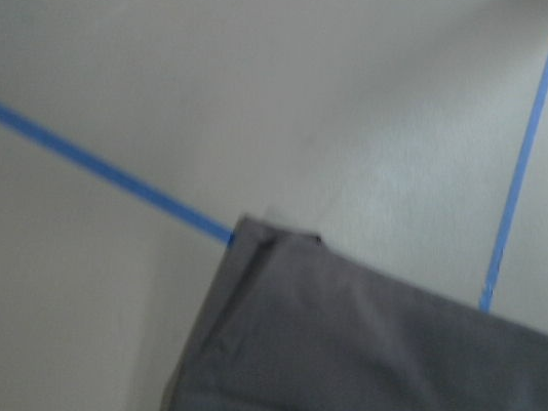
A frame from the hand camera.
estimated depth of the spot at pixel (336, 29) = 0.37 m
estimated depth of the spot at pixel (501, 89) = 0.41 m
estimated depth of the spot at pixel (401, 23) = 0.39 m
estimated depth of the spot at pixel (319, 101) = 0.35 m
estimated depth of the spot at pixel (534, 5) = 0.44 m
